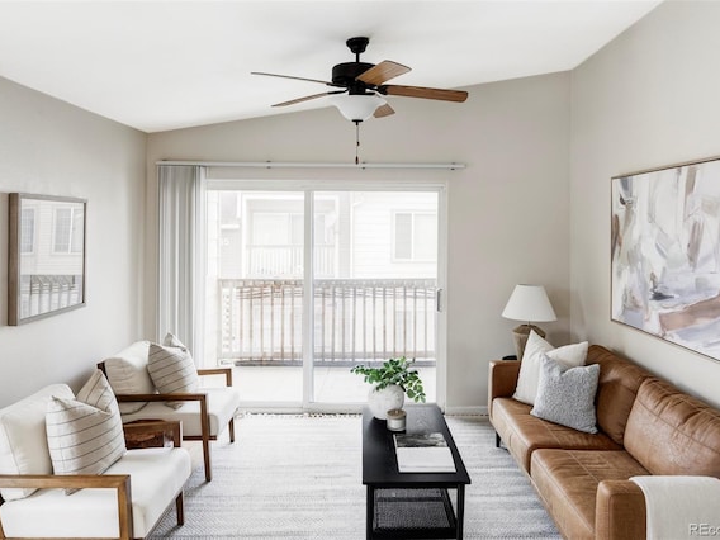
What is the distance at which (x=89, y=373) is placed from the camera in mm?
3651

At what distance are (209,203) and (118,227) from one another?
84 centimetres

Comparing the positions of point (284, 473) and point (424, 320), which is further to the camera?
point (424, 320)

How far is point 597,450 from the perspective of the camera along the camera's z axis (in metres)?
2.89

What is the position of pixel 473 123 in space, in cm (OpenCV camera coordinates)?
(98, -127, 455)

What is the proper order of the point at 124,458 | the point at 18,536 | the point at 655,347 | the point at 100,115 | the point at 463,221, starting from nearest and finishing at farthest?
1. the point at 18,536
2. the point at 124,458
3. the point at 655,347
4. the point at 100,115
5. the point at 463,221

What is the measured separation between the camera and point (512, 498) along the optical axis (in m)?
3.15

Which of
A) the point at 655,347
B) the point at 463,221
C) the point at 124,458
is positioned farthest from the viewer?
the point at 463,221

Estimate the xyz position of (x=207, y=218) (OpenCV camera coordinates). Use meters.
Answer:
(-1.34, -0.45, 4.63)

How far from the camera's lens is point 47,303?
3.09m

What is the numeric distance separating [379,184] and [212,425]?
7.94ft

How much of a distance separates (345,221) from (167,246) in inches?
60.7

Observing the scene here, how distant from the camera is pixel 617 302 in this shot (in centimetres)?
364

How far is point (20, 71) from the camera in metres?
2.70

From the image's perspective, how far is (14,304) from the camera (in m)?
2.75

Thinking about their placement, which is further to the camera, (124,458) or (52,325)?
(52,325)

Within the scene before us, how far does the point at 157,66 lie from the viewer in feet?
9.69

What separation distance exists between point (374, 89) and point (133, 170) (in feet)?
8.29

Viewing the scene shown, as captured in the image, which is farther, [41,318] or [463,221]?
[463,221]

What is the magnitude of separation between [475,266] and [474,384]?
41.3 inches

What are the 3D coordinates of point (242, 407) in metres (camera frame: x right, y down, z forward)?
(-1.05, 1.24, 4.74)

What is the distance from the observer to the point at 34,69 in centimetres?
270

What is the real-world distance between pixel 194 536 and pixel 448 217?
307 centimetres
